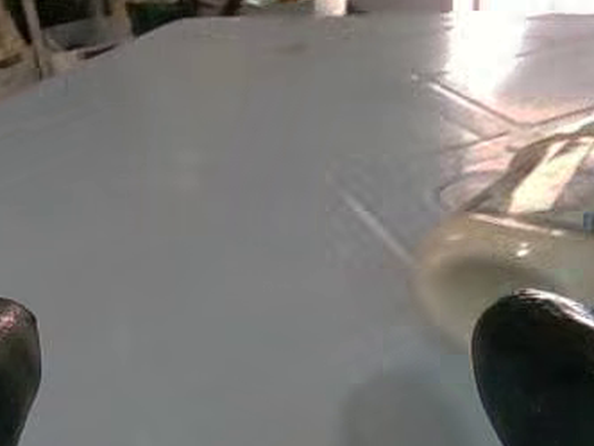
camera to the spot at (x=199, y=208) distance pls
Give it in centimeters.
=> 36
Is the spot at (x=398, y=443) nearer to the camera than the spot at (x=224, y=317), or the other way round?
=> spot at (x=398, y=443)
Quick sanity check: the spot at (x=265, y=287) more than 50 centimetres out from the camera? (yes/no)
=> No
